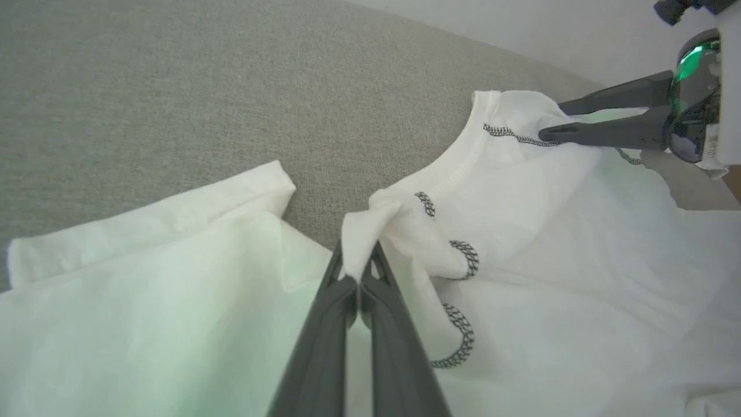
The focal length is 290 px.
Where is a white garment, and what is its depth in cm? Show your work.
Pixel: (546, 248)
Edge pixels: (444, 153), (650, 369)
Span in pixels = sqrt((650 - 444)**2 + (369 - 153)**2) = 298 px
Physical span ~ 17.6 cm
Depth = focal length * physical span / span in pixels = 290 * 17.6 / 298 = 17.1 cm
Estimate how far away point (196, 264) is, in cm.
11.0
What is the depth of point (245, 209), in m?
0.127
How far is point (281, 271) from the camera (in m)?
0.118
